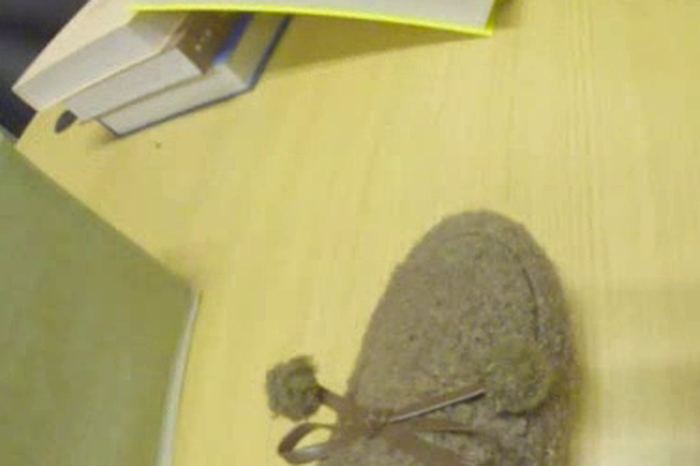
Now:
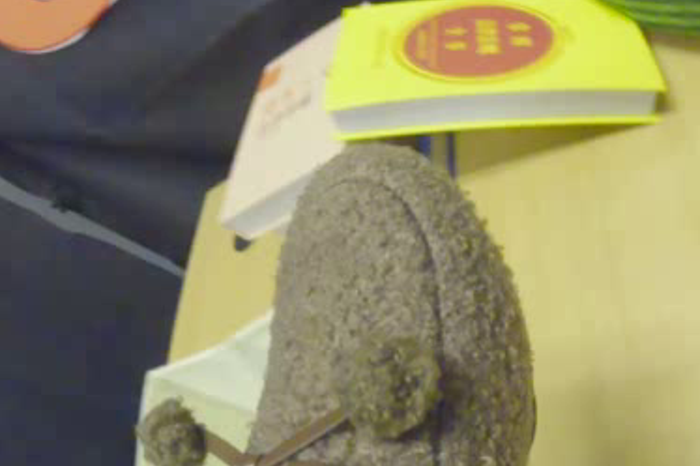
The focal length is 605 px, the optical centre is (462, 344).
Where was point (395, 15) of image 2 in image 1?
out of view
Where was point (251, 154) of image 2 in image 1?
[73, 24]
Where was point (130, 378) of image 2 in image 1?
out of view
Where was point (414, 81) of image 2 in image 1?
out of view
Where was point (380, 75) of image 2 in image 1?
out of view
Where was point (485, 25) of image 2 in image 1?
out of view
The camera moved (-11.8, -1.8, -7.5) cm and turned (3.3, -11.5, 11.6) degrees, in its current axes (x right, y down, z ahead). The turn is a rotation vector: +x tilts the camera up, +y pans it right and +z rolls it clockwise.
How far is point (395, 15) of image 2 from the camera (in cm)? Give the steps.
Same point in image 1: out of view, so can't triangulate
Estimated depth: about 47.9 cm
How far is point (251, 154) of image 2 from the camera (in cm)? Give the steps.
Same point in image 1: (73, 24)
Lens distortion: too large to triangulate
Estimated depth: about 54.3 cm
